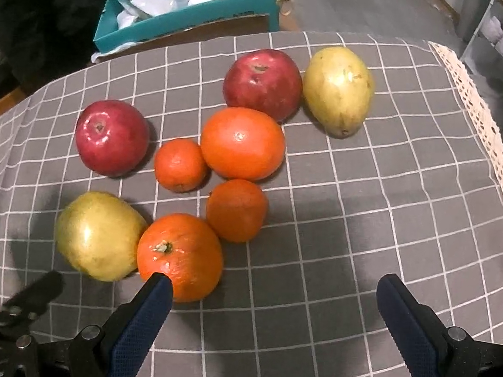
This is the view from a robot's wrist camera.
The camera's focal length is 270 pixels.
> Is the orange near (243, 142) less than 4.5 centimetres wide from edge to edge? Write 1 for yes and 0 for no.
0
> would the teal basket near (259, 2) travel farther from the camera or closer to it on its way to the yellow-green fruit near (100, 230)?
closer
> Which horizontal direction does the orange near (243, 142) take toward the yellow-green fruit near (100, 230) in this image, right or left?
left
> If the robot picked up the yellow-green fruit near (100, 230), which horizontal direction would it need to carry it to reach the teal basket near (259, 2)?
right
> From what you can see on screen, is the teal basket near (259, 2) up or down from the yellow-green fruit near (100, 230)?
up
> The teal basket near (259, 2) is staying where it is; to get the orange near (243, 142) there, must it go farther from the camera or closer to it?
farther
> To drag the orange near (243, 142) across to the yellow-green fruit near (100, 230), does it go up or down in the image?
down
